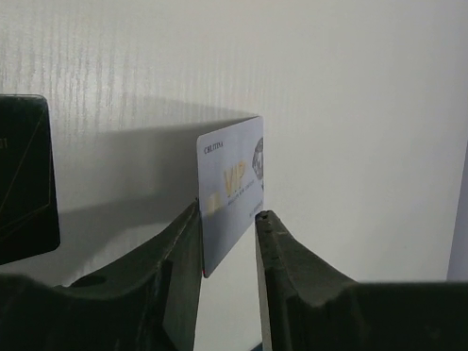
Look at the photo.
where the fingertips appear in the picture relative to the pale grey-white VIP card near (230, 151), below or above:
Below
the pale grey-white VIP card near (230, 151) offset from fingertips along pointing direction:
34 millimetres
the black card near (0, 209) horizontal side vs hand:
Left
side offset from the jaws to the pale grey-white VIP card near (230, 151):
Left: 1 millimetre
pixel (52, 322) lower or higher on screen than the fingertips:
Lower
